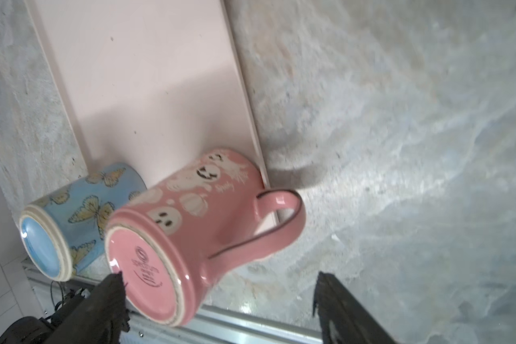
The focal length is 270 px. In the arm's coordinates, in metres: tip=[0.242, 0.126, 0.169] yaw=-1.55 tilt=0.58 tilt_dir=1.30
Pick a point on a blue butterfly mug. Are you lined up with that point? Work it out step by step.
Blue butterfly mug: at (62, 222)
Where the gripper would land: (316, 149)
Offset right in the image ≈ -0.206 m
Offset up in the image ≈ -0.076 m
Image right, in the arm's axes = (cos(yaw), sin(yaw)) = (cos(-1.55), sin(-1.55)) = (0.021, -1.000)
Image up, in the arm's axes = (-sin(yaw), cos(yaw)) = (1.000, 0.021)
Move = offset right × image right + offset up × image up = -0.206 × (0.021, -1.000) + (-0.076) × (1.000, 0.021) = (-0.080, 0.204) m
Target = tip + move = (0.242, 0.126) + (-0.080, 0.204) = (0.162, 0.330) m
Length of the move = √((-0.080)² + 0.204²) = 0.219 m
Lined up (within 0.02 m)? 0.219 ≥ 0.02, so no
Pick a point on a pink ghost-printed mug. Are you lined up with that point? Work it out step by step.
Pink ghost-printed mug: at (180, 235)
Where the gripper would land: (316, 149)
Offset right in the image ≈ -0.056 m
Offset up in the image ≈ -0.030 m
Image right, in the arm's axes = (cos(yaw), sin(yaw)) = (cos(-1.55), sin(-1.55)) = (0.021, -1.000)
Image up, in the arm's axes = (-sin(yaw), cos(yaw)) = (1.000, 0.021)
Move = offset right × image right + offset up × image up = -0.056 × (0.021, -1.000) + (-0.030) × (1.000, 0.021) = (-0.031, 0.055) m
Target = tip + move = (0.242, 0.126) + (-0.031, 0.055) = (0.211, 0.181) m
Length of the move = √((-0.031)² + 0.055²) = 0.063 m
Lined up (within 0.02 m)? 0.063 ≥ 0.02, so no
